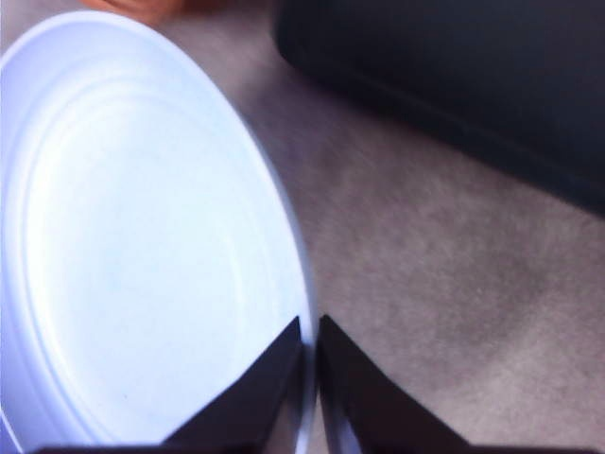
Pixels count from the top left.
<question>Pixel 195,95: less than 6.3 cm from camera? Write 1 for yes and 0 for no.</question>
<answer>0</answer>
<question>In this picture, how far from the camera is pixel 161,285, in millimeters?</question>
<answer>166 mm</answer>
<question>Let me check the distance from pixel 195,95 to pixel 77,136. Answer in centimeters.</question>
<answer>7.0 cm</answer>
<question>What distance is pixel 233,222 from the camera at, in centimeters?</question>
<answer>14.4 cm</answer>
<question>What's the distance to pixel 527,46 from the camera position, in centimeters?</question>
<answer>19.2 cm</answer>
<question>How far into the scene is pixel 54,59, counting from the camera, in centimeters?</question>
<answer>16.6 cm</answer>
